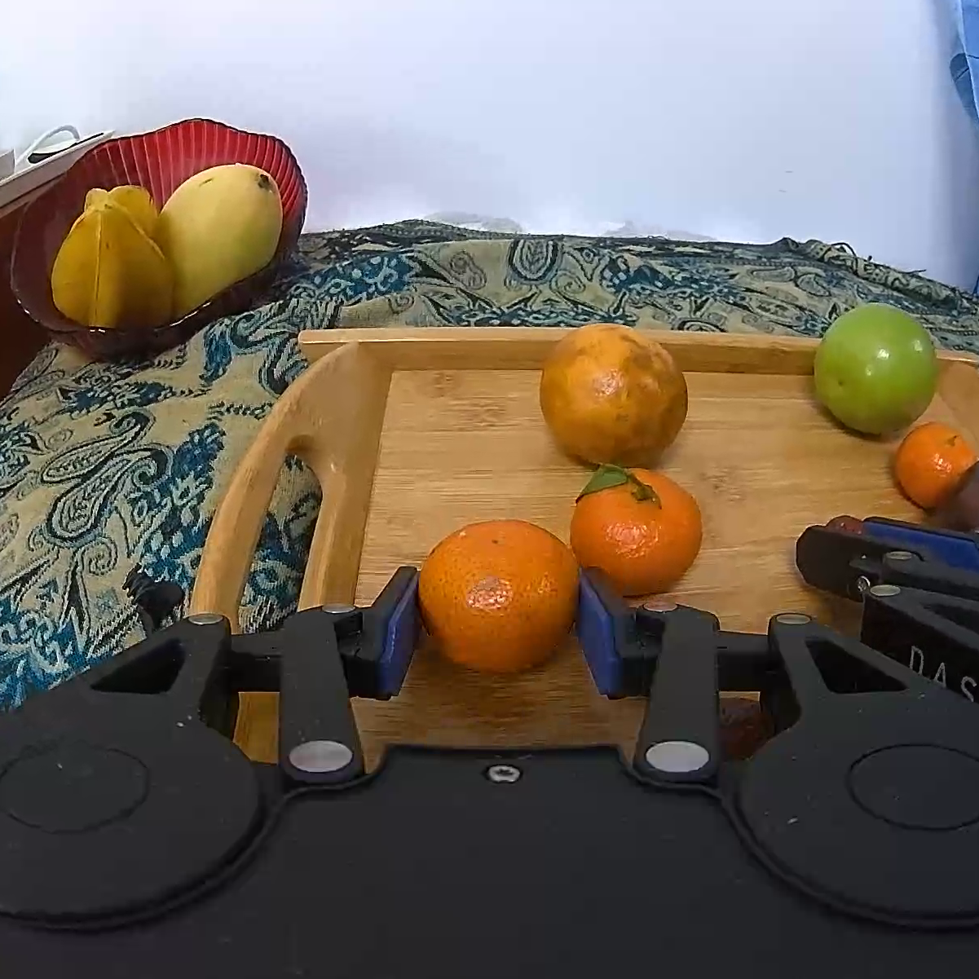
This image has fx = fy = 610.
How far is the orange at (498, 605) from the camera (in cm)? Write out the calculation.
True size ≈ 3.6 cm
Opposite edges: (498, 520), (498, 672)
Size in pixels = 672 - 520 = 152 px
Distance from the camera = focal length * true size / size in pixels = 610 * 3.6 / 152 = 14.4 cm
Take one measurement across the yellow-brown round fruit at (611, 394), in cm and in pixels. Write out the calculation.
True size ≈ 5.2 cm
Opposite edges: (541, 389), (687, 401)
Size in pixels = sqrt((687 - 541)^2 + (401 - 389)^2) = 146 px
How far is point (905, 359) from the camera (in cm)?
21.6
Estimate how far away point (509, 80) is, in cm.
48.9
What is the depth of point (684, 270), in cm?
42.9
